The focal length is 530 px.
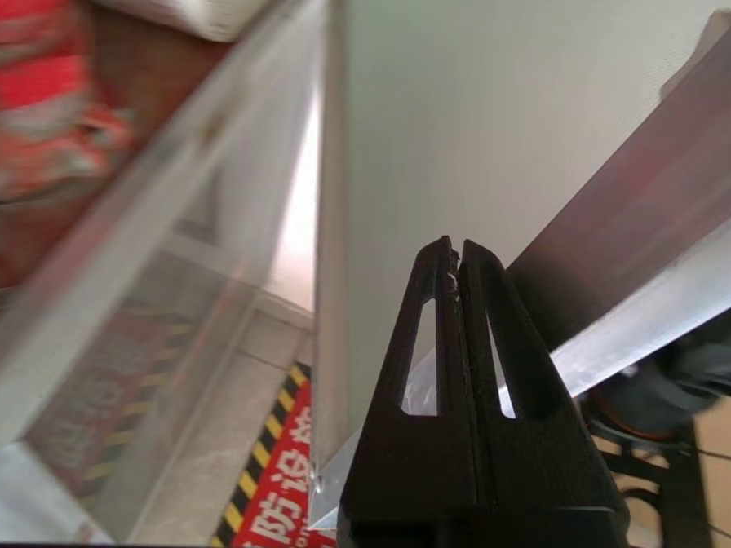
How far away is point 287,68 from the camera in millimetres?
610

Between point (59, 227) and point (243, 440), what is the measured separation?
0.981 metres

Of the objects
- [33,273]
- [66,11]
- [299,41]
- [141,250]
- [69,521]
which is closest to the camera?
[66,11]

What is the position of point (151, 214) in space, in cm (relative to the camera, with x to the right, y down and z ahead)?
(-15.6, -4.5, 40.3)

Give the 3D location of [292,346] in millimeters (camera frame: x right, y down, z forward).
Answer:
(-188, 187, 1415)

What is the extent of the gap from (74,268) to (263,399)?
1022 mm

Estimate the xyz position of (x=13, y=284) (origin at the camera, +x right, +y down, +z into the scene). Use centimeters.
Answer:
(-21.5, 0.6, 34.2)

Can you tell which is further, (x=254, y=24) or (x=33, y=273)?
(x=254, y=24)

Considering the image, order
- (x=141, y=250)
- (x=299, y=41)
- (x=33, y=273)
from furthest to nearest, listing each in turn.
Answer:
1. (x=299, y=41)
2. (x=141, y=250)
3. (x=33, y=273)

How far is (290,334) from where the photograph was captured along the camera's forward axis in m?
1.430

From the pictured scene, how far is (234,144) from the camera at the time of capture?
55.8cm

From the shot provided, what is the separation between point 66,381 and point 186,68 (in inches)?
10.16

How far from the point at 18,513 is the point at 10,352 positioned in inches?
5.60

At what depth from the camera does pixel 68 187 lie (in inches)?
14.82

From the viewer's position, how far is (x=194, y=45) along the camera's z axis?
0.449 m

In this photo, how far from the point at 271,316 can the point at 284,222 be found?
1.348ft

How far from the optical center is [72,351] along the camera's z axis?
376mm

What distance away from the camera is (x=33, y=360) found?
324mm

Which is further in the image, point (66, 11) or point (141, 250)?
point (141, 250)

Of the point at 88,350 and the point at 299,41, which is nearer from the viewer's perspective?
the point at 88,350

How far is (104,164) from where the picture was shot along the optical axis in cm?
38.5

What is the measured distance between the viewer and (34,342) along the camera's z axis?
1.040 ft

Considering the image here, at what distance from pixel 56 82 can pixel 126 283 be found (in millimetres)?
151
